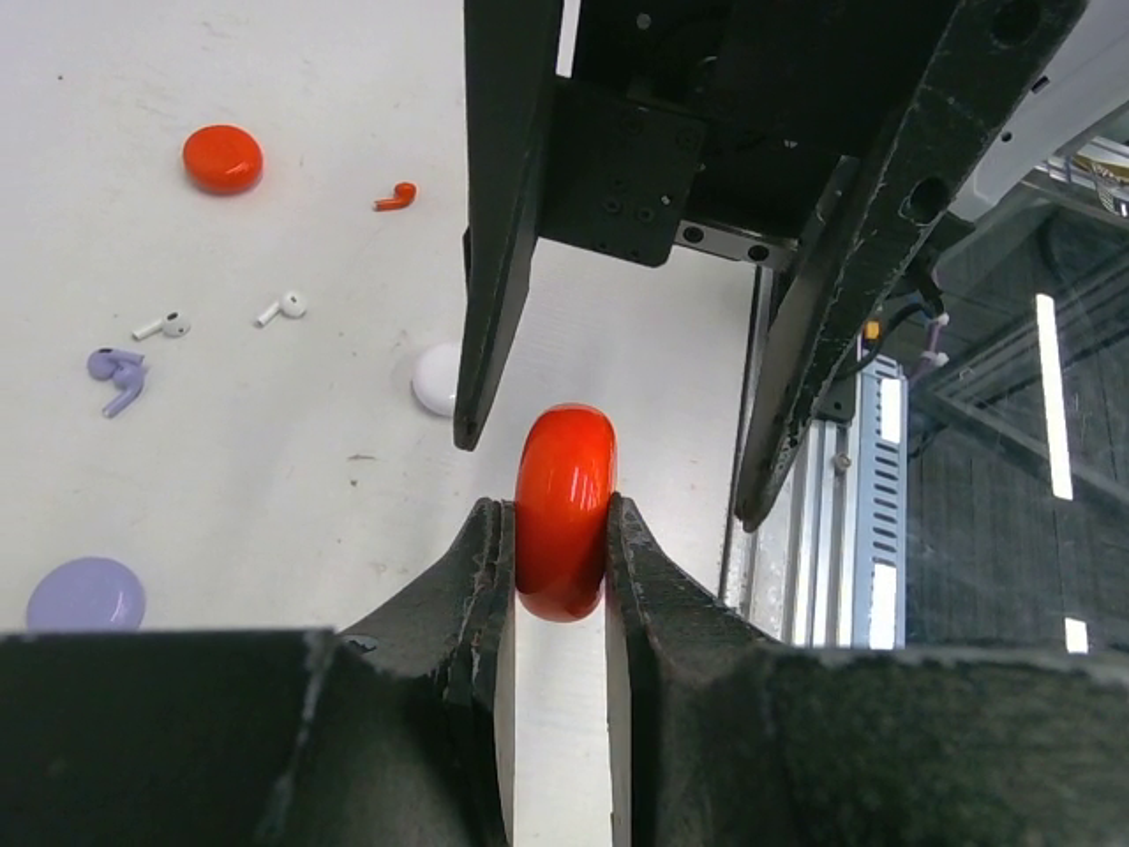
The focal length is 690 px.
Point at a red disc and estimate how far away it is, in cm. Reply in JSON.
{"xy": [567, 475], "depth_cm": 13.9}
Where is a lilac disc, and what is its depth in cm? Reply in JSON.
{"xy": [92, 595], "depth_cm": 34.1}
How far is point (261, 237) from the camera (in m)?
0.458
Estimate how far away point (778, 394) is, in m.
0.158
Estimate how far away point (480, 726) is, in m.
0.076
